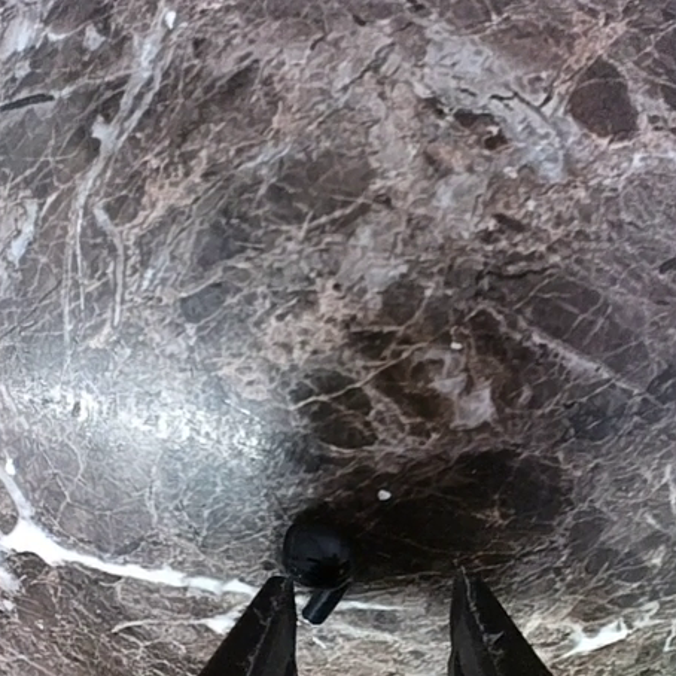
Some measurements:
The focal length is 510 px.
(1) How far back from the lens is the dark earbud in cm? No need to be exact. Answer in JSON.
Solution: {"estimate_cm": 10}
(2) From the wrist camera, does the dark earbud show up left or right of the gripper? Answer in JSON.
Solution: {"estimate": "left"}
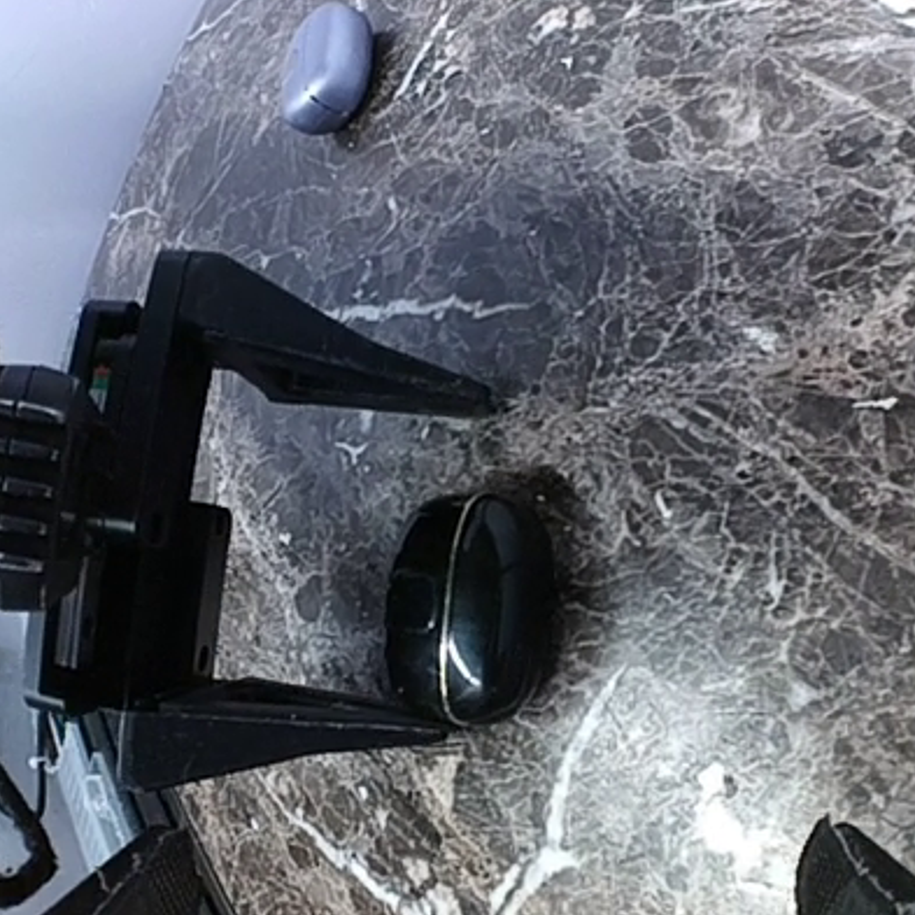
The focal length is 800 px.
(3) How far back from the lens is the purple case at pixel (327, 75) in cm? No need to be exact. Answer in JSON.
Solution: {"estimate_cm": 28}
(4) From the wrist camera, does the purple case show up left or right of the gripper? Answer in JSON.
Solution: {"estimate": "left"}
